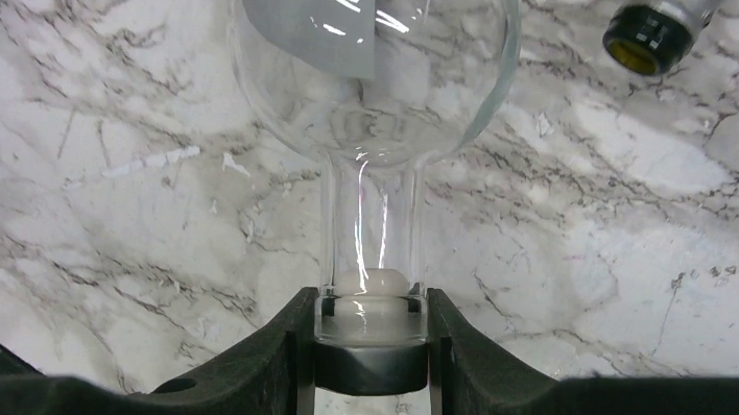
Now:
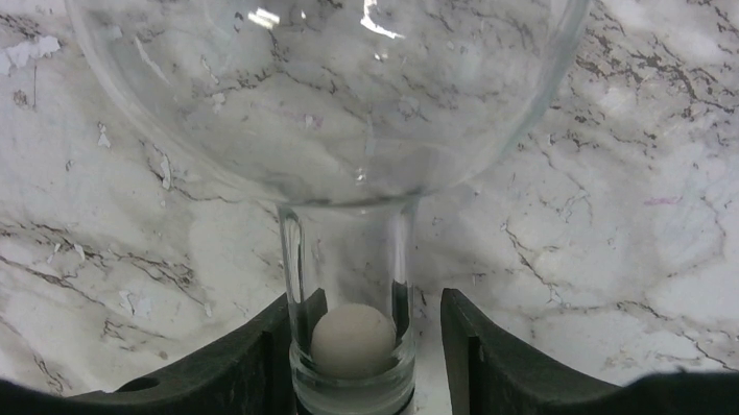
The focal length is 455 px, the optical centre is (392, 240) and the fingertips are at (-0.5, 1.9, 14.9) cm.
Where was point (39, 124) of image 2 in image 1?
[173, 198]
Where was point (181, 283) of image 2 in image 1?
[245, 311]
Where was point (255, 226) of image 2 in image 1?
[304, 270]
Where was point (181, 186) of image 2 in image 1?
[259, 241]
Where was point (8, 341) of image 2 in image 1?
[101, 359]
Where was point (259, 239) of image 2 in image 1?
[306, 279]
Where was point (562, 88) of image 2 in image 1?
[504, 184]
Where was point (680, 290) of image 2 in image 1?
[594, 320]
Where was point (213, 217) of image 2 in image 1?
[277, 263]
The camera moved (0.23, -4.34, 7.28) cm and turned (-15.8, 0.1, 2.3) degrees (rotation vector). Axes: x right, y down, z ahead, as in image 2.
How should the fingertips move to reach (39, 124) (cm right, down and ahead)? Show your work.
Same point in image 1: (173, 198)
Lens distortion: small
Corrected for the turn = (173, 198) rotated by (15.8, -0.1, -2.3) degrees = (154, 74)
Parallax in x = 154 - 39 = 115 px
Pixels from centre = 154 - 392 = -238 px
Depth = (focal length * move right - pixels from centre * move ahead) / parallax = (455 * 0.23 - (-238) * 7.28) / 115 = (104.65 - (-1732.64)) / 115 = 1837.29 / 115 = 16.0 cm
Right of the camera: about -12.6 cm
Down from the camera: about -4.2 cm
From the fingertips = (right, down, depth) - fingertips = (-12.6, -4.2, 16.0) - (-0.5, 1.9, 14.9) = (-12.1, -6.1, 1.1) cm
If I closed now, would that point be between the fingertips? no
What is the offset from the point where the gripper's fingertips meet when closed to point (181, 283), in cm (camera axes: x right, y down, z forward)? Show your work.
Same point in image 1: (245, 311)
Lens distortion: small
Corrected for the turn = (245, 311) rotated by (15.8, -0.1, -2.3) degrees = (245, 191)
Parallax in y = 191 - 283 = -92 px
Pixels from centre = 191 - 240 = -49 px
Depth = (focal length * move down - pixels from centre * move ahead) / parallax = (455 * (-4.34) - (-49) * 7.28) / (-92) = (-1974.7 - (-356.72)) / (-92) = -1617.98 / (-92) = 17.6 cm
Right of the camera = (x - centre x) * depth / focal length = (181 - 392) * 17.6 / 455 = -8.2 cm
Down from the camera = (y - centre y) * depth / focal length = (283 - 240) * 17.6 / 455 = 1.7 cm
From the fingertips = (right, down, depth) - fingertips = (-8.2, 1.7, 17.6) - (-0.5, 1.9, 14.9) = (-7.7, -0.2, 2.7) cm
If I closed now, would that point be between the fingertips? no
